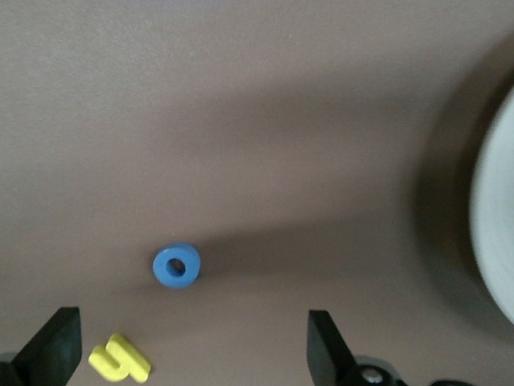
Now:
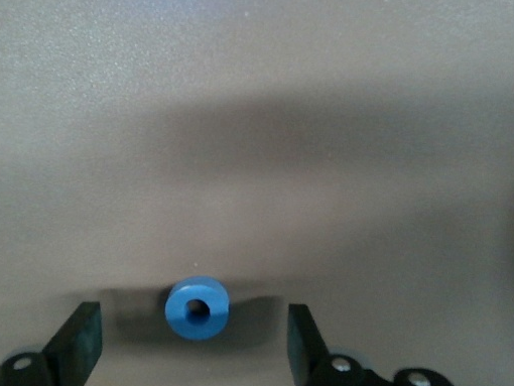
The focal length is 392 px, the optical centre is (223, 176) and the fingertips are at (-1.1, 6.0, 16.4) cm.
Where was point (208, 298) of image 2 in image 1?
[183, 257]
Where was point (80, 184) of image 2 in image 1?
[86, 181]
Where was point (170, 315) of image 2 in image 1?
[157, 271]
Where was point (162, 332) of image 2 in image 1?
[152, 281]
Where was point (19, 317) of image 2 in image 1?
[50, 280]
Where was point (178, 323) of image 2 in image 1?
[163, 276]
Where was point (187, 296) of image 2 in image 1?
[168, 257]
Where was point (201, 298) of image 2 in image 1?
[177, 258]
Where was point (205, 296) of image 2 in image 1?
[180, 256]
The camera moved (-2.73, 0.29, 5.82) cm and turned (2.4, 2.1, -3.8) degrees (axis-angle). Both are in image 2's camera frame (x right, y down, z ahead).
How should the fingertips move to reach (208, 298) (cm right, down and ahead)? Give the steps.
Same point in image 1: (183, 257)
Lens distortion: small
With the camera's turn undone = (183, 257) rotated by (-2.4, -2.1, 3.8) degrees = (162, 271)
Shift in x = 162 - 208 = -46 px
Pixels from centre = 162 - 223 = -61 px
Depth = (focal length * move right - pixels from centre * move ahead) / shift = (392 * (-2.73) - (-61) * 5.82) / (-46) = (-1070.16 - (-355.02)) / (-46) = -715.14 / (-46) = 15.5 cm
Right of the camera = (x - centre x) * depth / focal length = (208 - 223) * 15.5 / 392 = -0.6 cm
Down from the camera = (y - centre y) * depth / focal length = (298 - 176) * 15.5 / 392 = 4.8 cm
From the fingertips = (right, down, depth) - fingertips = (-0.6, 4.8, 15.5) - (-1.1, 6.0, 16.4) = (0.5, -1.2, -0.9) cm
Would closing now pinch that exact spot? maybe
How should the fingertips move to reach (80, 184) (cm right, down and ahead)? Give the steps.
Same point in image 1: (86, 181)
Lens distortion: small
With the camera's turn undone = (86, 181) rotated by (-2.4, -2.1, 3.8) degrees = (69, 188)
Shift in x = 69 - 80 = -11 px
Pixels from centre = 69 - 223 = -154 px
Depth = (focal length * move right - pixels from centre * move ahead) / shift = (392 * (-2.73) - (-154) * 5.82) / (-11) = (-1070.16 - (-896.28)) / (-11) = -173.88 / (-11) = 15.8 cm
Right of the camera = (x - centre x) * depth / focal length = (80 - 223) * 15.8 / 392 = -5.8 cm
Down from the camera = (y - centre y) * depth / focal length = (184 - 176) * 15.8 / 392 = 0.3 cm
From the fingertips = (right, down, depth) - fingertips = (-5.8, 0.3, 15.8) - (-1.1, 6.0, 16.4) = (-4.7, -5.7, -0.6) cm
Would closing now pinch that exact spot? no
